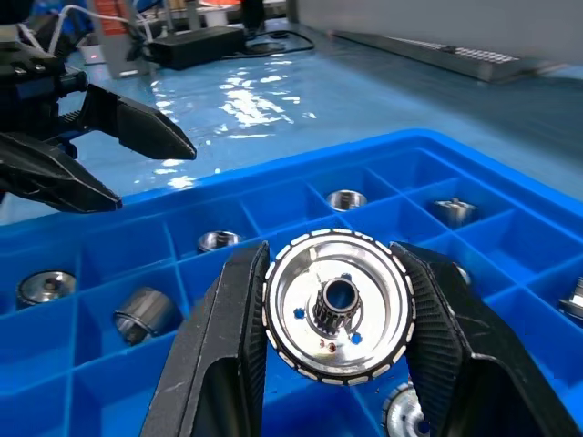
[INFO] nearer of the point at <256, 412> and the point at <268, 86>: The point at <256, 412>.
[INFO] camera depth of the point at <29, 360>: 18.4 centimetres.
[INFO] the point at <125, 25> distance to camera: 67.8 centimetres.
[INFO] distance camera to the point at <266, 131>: 44.8 centimetres.
